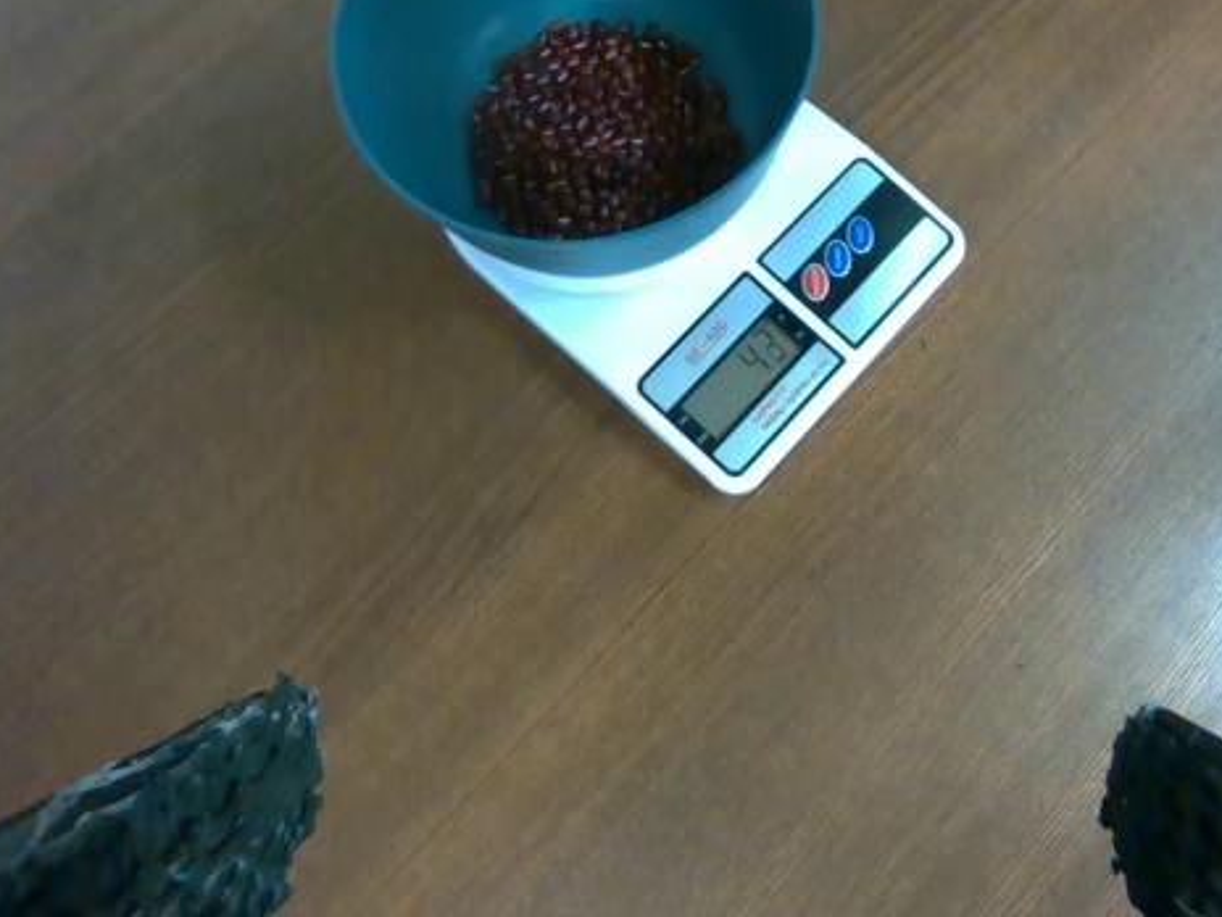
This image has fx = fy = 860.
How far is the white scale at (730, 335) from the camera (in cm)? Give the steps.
True span ≈ 15.2 cm
Edge pixels: (594, 375), (827, 117)
Apparent span = √((827 − 594)² + (375 − 117)²) = 348 px
Distance = focal length × true span / apparent span = 860 × 15.2 / 348 = 37.6 cm
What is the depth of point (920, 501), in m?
0.353
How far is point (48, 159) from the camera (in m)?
0.402
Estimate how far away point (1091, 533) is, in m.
0.348
